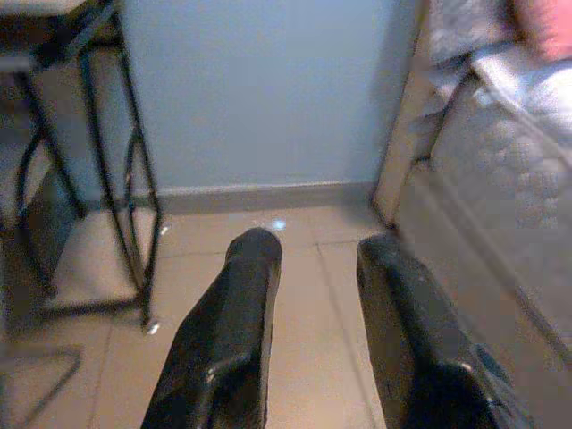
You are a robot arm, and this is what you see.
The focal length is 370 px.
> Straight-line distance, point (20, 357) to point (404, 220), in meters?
1.008 m
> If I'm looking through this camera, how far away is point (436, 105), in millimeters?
836 mm
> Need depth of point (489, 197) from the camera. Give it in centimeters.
73.3 cm
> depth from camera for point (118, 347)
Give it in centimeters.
83.4 cm
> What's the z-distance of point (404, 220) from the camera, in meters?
1.049 m
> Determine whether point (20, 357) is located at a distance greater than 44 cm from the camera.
yep
